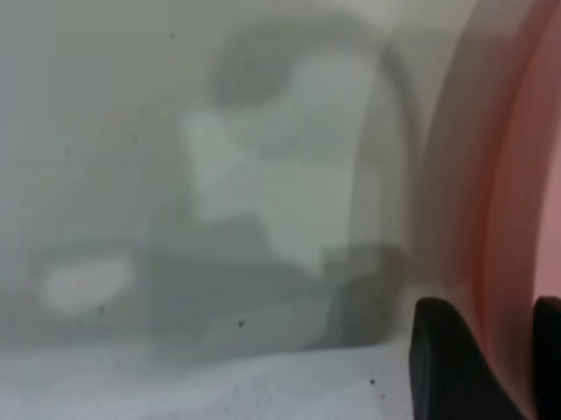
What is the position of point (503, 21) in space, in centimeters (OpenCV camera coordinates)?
(5.1, -4.6, 12.9)

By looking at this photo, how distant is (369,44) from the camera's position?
11.8cm

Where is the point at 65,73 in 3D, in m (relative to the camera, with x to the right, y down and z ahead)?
(-0.039, -0.025, 0.095)

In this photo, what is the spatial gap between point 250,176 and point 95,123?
0.103 feet

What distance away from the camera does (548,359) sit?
119 millimetres

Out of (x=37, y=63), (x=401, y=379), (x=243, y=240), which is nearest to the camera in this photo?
(x=37, y=63)

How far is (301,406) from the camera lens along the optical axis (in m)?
0.13

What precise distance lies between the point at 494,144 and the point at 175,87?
78 millimetres

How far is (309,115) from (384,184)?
25 mm

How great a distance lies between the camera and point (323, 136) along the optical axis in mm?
115

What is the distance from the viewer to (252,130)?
0.362ft

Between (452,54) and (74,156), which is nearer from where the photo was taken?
(74,156)

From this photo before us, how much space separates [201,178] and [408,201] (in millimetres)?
52

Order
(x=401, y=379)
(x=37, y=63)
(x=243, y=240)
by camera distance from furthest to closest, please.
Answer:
1. (x=401, y=379)
2. (x=243, y=240)
3. (x=37, y=63)

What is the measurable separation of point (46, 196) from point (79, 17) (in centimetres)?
3.2

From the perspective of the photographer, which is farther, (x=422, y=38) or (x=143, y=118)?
(x=422, y=38)

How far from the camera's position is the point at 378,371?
0.450 ft

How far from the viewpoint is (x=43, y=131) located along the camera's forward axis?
9.5cm

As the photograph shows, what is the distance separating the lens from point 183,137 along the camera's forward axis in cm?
10.5

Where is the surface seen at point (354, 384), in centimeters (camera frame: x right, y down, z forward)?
(1.7, 4.2, 13.5)

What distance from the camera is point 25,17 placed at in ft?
0.29

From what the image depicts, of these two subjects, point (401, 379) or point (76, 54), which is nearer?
point (76, 54)

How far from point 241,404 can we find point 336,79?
7.5 cm
